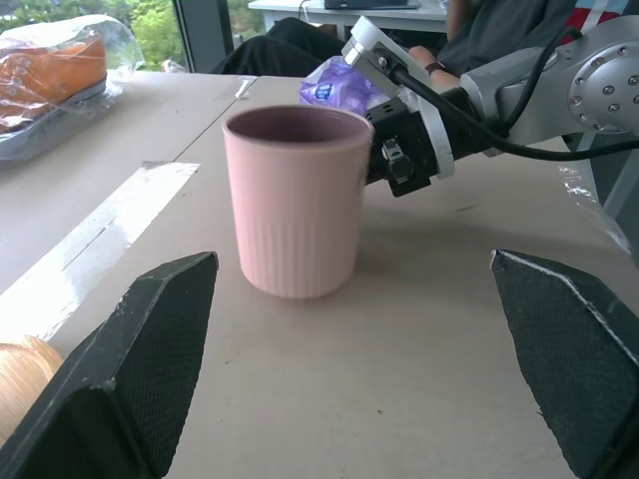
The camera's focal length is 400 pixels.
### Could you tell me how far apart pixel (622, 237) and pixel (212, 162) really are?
Close to 369mm.

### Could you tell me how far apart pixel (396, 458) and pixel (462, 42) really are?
Close to 975mm.

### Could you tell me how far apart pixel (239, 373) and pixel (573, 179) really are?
Close to 343mm.

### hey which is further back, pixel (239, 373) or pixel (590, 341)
I'd go with pixel (239, 373).

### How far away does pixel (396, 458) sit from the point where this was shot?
Roughly 177mm.

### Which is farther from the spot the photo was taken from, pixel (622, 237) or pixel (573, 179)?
Looks like pixel (573, 179).

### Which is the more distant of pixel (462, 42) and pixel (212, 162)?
I'd go with pixel (462, 42).

